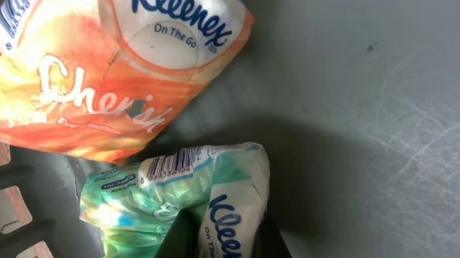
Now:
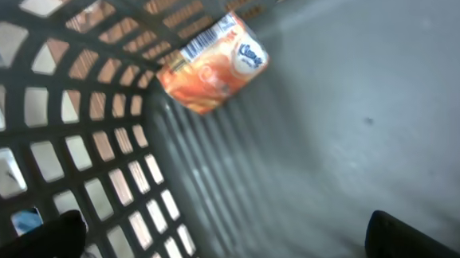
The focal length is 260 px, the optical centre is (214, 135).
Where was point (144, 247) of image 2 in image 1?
out of view
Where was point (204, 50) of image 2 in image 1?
[31, 9]
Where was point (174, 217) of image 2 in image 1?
out of view
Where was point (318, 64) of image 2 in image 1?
[390, 23]
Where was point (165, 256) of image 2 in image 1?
out of view
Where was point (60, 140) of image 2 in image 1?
out of view
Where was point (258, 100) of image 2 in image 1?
[241, 125]
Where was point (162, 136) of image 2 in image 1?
[70, 197]
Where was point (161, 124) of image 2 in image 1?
[67, 175]
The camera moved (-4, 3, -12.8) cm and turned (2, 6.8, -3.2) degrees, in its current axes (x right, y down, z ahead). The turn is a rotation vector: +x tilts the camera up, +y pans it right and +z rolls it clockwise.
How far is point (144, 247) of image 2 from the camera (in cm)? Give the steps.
In image 1: out of view, so can't triangulate
Depth by eye ≈ 18.7 cm
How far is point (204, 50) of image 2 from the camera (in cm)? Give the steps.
In image 1: (31, 9)
Lens distortion: small
Corrected for the turn = (31, 9) rotated by (-2, -6.8, 3.2) degrees = (-8, -3)
Parallax in x = -8 − 204 = -212 px
Pixels from centre = -8 − 214 = -222 px
Depth = (focal length × move right − pixels from centre × move ahead) ÷ parallax = (260 × (-4) − (-222) × (-12.8)) ÷ (-212) = (-1040 − 2841.6) ÷ (-212) = -3881.6 ÷ (-212) = 18.3 cm
